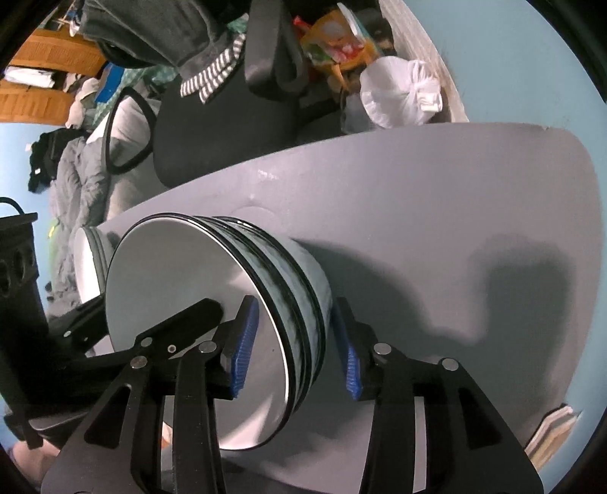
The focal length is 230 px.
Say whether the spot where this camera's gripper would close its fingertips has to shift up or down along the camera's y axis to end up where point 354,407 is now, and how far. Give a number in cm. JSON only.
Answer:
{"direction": "down", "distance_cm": 8.7}

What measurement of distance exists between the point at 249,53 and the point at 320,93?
0.523m

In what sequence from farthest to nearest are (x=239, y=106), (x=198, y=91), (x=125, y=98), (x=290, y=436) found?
(x=125, y=98)
(x=198, y=91)
(x=239, y=106)
(x=290, y=436)

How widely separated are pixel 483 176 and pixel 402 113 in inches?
15.84

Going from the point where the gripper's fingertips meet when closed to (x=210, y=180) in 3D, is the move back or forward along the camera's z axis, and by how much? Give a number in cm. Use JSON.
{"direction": "forward", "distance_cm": 4.9}

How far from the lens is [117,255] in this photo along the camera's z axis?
0.318 ft

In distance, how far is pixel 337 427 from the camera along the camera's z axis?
150 mm

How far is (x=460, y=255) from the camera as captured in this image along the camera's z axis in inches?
4.26

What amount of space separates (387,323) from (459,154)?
11.0cm

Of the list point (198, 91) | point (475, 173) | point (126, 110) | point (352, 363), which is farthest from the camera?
point (126, 110)

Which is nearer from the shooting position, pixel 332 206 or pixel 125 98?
pixel 332 206

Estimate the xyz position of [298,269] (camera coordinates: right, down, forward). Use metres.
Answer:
(0.002, 0.011, 0.107)

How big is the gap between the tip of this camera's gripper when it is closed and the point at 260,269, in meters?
0.056

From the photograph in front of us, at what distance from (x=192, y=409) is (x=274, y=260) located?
6.1cm

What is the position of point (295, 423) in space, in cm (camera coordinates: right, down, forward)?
(0.1, 15.9, 16.7)

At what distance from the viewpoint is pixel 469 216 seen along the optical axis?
10.4 centimetres

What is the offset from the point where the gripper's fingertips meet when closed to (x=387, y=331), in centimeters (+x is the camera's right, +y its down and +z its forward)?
(5.7, 1.7, 0.1)

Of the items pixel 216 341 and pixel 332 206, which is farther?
pixel 332 206

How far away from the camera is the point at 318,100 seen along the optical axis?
2.172 ft

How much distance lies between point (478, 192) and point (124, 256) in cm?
19.7

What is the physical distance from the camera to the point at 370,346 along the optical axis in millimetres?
79

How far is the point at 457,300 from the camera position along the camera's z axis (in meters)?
0.110

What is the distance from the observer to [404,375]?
0.200ft

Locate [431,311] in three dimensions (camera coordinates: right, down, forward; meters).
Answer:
(0.081, 0.039, 0.118)

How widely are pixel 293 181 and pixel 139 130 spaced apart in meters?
1.072

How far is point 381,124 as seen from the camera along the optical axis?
0.455m
